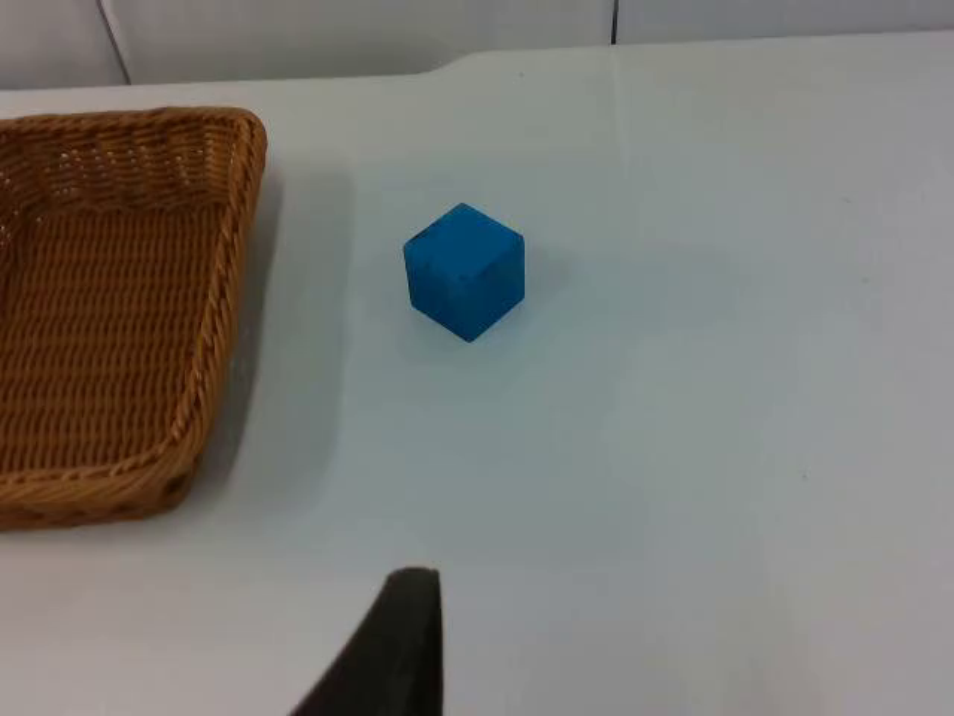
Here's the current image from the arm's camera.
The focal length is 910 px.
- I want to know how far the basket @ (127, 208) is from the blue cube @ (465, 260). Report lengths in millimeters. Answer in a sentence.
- The estimated distance from the blue cube @ (465, 260) to the basket @ (127, 208) is 255 millimeters.
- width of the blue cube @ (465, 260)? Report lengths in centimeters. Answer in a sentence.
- To grasp the blue cube @ (465, 260), the gripper must open about 7.4 centimeters.
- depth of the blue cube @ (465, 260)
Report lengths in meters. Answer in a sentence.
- The blue cube @ (465, 260) is at a depth of 0.499 meters.
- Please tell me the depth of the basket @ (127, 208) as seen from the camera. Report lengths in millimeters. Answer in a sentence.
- Measured from the camera, the basket @ (127, 208) is 608 millimeters away.
